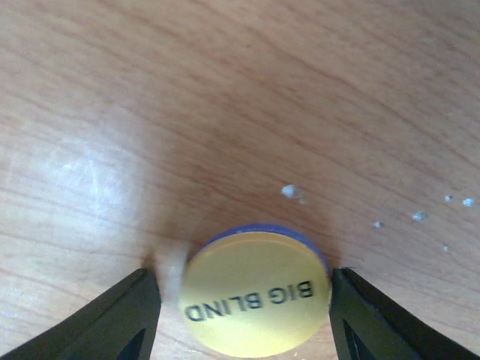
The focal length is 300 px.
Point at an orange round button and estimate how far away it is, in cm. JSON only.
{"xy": [256, 292], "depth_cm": 8.7}
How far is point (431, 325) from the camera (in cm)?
10.7
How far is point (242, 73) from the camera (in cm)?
7.4
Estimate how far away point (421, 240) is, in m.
0.094
